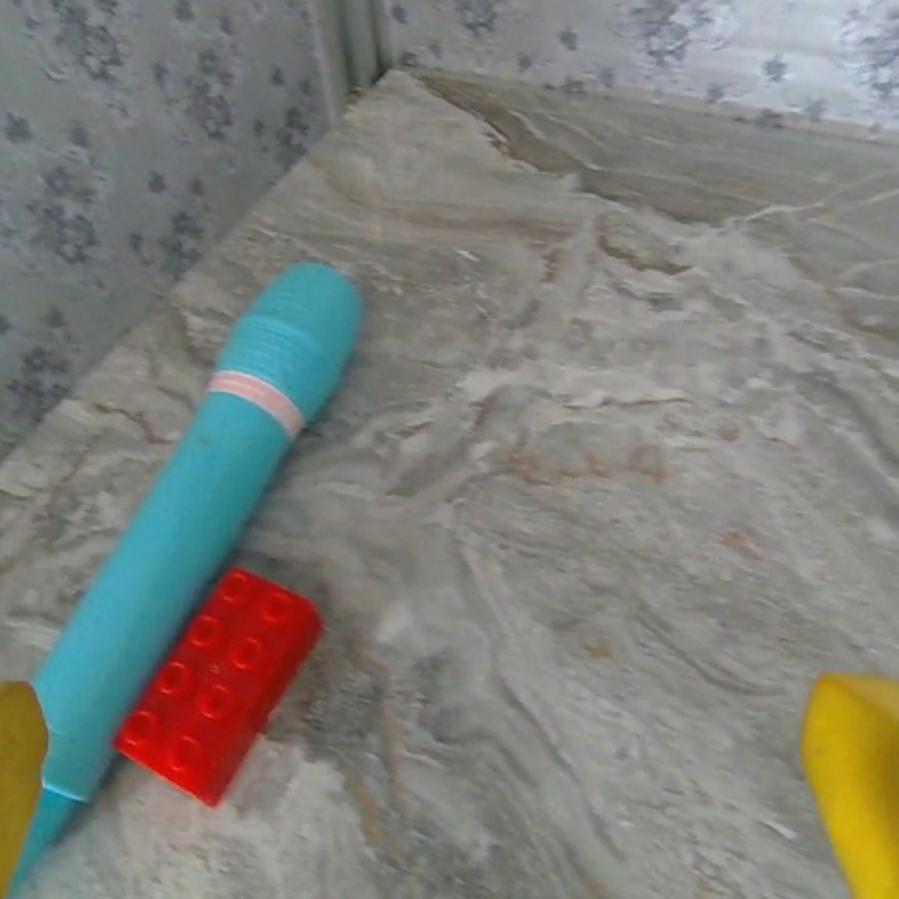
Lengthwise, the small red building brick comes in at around six centimetres.
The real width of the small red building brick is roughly four centimetres.
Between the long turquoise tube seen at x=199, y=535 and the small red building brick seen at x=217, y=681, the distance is five centimetres.
